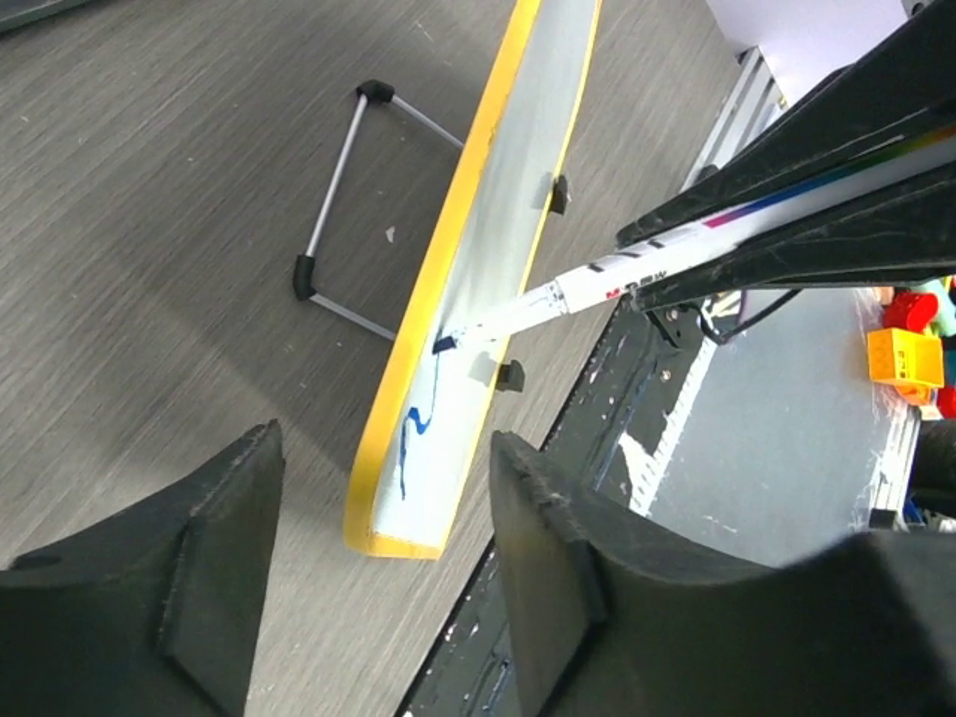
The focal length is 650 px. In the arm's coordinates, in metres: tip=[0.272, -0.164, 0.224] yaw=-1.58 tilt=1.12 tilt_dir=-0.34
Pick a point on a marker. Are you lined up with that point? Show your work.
Marker: at (690, 245)
Going straight down, the gripper lands at: (383, 439)
Error right in the picture ≈ 0.057 m
Error up in the picture ≈ 0.045 m
Picture right, in the arm's axes = (cos(yaw), sin(yaw)) = (cos(-1.58), sin(-1.58)) = (-0.009, -1.000)
Picture up, in the arm's axes = (-sin(yaw), cos(yaw)) = (1.000, -0.009)
Move = error right × picture right + error up × picture up = 0.057 × (-0.009, -1.000) + 0.045 × (1.000, -0.009) = (0.044, -0.057) m
Target = tip + move = (0.272, -0.164) + (0.044, -0.057) = (0.316, -0.221) m
Distance to move = √(0.044² + (-0.057)²) = 0.072 m
Lined up (within 0.02 m)? 0.072 ≥ 0.02, so no
